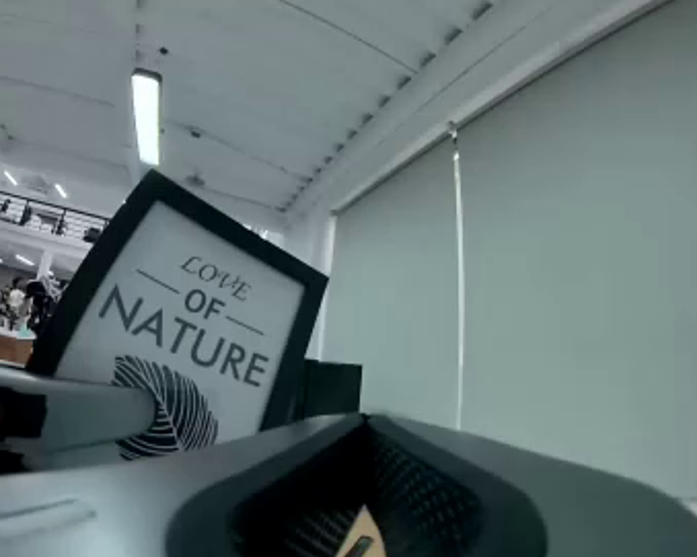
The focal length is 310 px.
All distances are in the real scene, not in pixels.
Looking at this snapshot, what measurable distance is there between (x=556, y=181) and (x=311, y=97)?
2.031 m

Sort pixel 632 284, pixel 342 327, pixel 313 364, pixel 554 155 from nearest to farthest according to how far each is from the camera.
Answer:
pixel 632 284
pixel 554 155
pixel 313 364
pixel 342 327

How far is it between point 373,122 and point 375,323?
5.792 ft

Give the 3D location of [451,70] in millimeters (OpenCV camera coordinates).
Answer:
(683, -1397, 1777)

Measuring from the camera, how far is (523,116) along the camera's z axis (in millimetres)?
1551

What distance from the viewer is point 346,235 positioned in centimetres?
332.0

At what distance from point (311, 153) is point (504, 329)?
264.3cm

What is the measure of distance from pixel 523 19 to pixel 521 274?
4.804 feet

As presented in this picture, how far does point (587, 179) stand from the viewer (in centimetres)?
119.5

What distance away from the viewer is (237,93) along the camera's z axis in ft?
7.795

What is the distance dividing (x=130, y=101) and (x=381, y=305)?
3.060 meters

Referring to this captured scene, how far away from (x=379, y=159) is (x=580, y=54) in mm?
1769

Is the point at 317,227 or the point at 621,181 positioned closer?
the point at 621,181

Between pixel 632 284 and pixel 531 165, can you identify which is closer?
pixel 632 284

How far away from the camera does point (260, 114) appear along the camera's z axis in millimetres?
2621

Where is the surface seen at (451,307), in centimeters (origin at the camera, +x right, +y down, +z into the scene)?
(63.3, 18.1, 185.4)

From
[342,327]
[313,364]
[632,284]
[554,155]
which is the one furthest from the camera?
[342,327]

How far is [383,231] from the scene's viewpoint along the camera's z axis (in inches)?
106.16

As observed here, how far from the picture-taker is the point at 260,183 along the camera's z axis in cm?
390.6

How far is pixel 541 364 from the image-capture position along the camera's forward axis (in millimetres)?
1280

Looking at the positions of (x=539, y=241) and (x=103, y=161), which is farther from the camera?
(x=103, y=161)

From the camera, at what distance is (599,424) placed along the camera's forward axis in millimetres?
987

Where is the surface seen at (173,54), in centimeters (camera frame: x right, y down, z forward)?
(-139.4, -173.7, 193.2)
